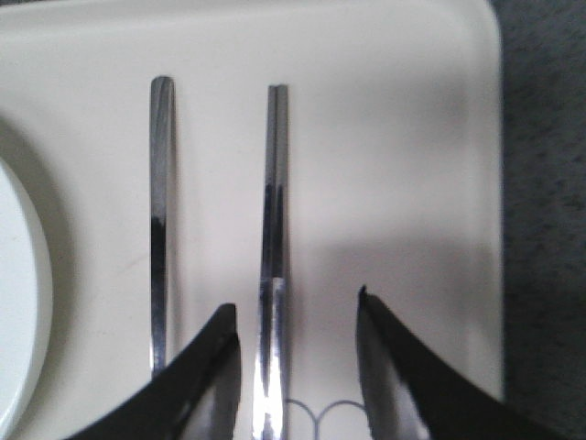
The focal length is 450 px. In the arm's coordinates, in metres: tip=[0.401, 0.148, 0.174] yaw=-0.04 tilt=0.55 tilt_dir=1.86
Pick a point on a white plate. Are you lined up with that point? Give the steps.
White plate: pixel (391, 80)
Spot straight below the gripper: (329, 315)
Offset right in the picture ≈ 0.027 m
Offset up in the picture ≈ 0.088 m
Picture right, in the arm's axes = (cos(yaw), sin(yaw)) = (cos(-0.04), sin(-0.04)) = (0.999, -0.040)
Picture up, in the arm's axes = (-sin(yaw), cos(yaw)) = (0.040, 0.999)
Move = offset right × picture right + offset up × picture up = 0.027 × (0.999, -0.040) + 0.088 × (0.040, 0.999) = (0.030, 0.087) m
Target = tip + move = (0.401, 0.148) + (0.030, 0.087) = (0.431, 0.235) m
Distance to move = √(0.030² + 0.087²) = 0.092 m
Lined up (within 0.02 m)? 0.092 ≥ 0.02, so no
